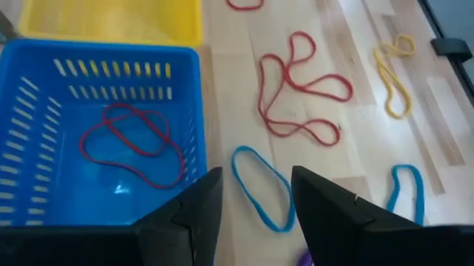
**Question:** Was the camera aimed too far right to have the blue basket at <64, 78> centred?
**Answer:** Yes

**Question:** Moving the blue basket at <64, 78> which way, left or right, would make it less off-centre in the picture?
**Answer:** Right

